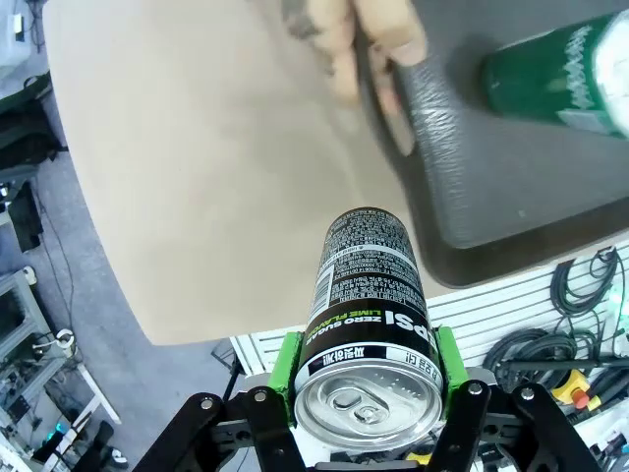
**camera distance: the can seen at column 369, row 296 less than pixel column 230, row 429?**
no

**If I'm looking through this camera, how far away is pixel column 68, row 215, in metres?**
Approximately 1.459m.

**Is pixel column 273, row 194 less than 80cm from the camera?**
yes

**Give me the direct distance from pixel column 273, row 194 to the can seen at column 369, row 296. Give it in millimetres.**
The distance is about 318mm.

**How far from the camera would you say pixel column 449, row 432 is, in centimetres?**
Its depth is about 8.1cm.

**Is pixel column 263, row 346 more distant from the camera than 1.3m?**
no

